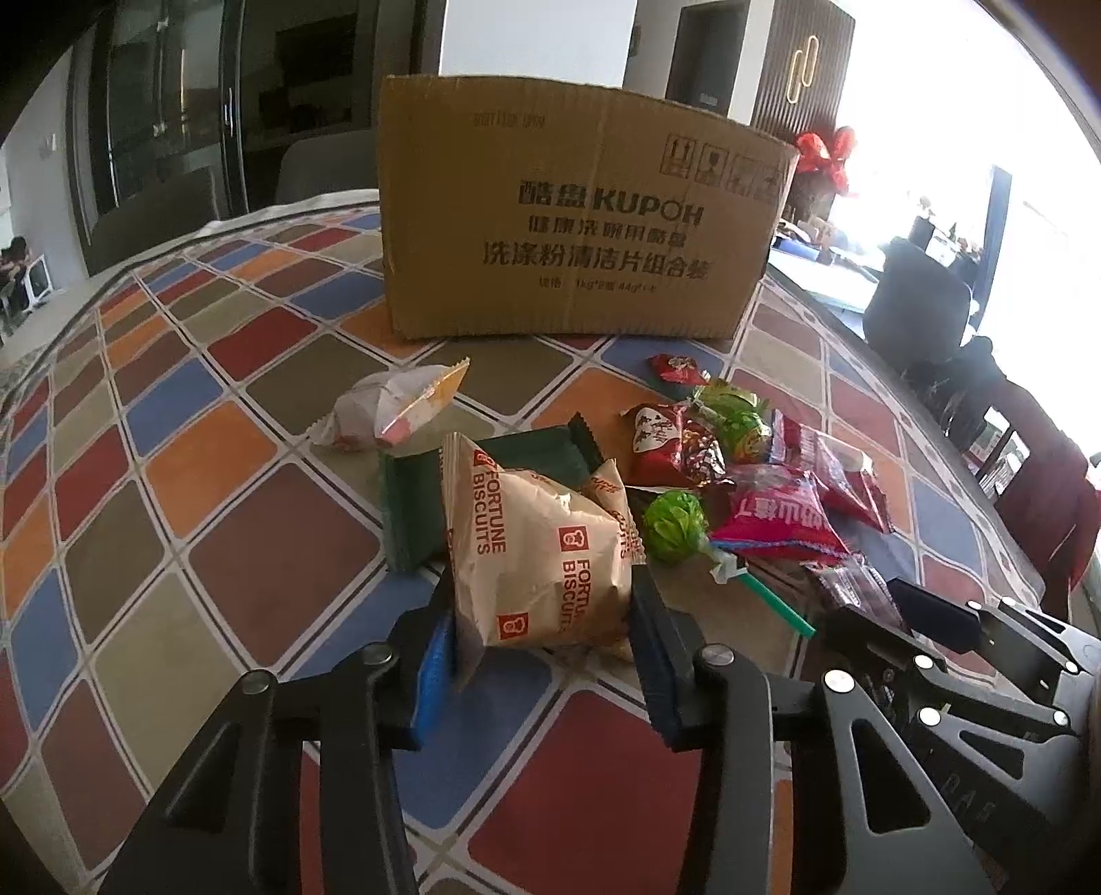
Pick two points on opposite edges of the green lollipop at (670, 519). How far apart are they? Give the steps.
True size ≈ 2.6 cm
Opposite edges: (662, 493), (685, 561)
Size in the image = √((685 - 662)² + (561 - 493)²) = 72 px
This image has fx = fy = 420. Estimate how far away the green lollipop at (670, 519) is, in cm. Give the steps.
Distance from the camera = focal length · true size / size in the image = 420 · 2.6 / 72 = 15.2 cm
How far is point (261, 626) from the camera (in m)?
0.118
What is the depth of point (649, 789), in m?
0.099
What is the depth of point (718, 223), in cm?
19.9
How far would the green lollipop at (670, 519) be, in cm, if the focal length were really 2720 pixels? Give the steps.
Distance from the camera = focal length · true size / size in the image = 2720 · 2.6 / 72 = 98.2 cm
